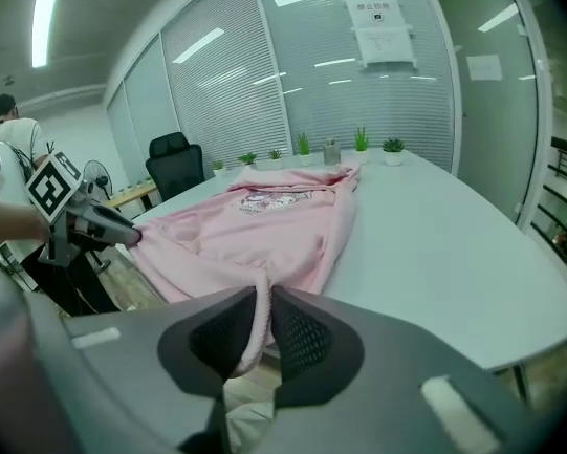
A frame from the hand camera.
(1) How far is pixel (252, 237) from where the picture was taken? I need it in centimetres. Answer in a sentence.
Solution: The camera sees pixel (252, 237) at a depth of 22.5 centimetres.
(2) Any idea how far pixel (147, 116) is from pixel (339, 263)? I need it in centimetres. Answer in a sentence.
Solution: A straight line from pixel (147, 116) to pixel (339, 263) would be 245.4 centimetres long.
(3) Need depth of pixel (159, 94) from the camera. I need it in centimetres. Answer in a sentence.
Solution: From the lens, pixel (159, 94) is about 104.8 centimetres away.
(4) From the viewpoint of this shot, is pixel (311, 85) under 40 centimetres away?
Solution: No
(5) From this vantage point, how far off is pixel (143, 143)? I need it in centimetres. Answer in a sentence.
Solution: The z-distance from the camera to pixel (143, 143) is 152.1 centimetres.
(6) What's the depth of pixel (353, 139) in this frame? I need it in centimetres. Answer in a sentence.
Solution: From the viewpoint of this photo, pixel (353, 139) is 87.4 centimetres away.
(7) At what distance from the camera does pixel (147, 116) appear? I need it in centimetres. Answer in a sentence.
Solution: From where the picture was taken, pixel (147, 116) is about 125.7 centimetres away.
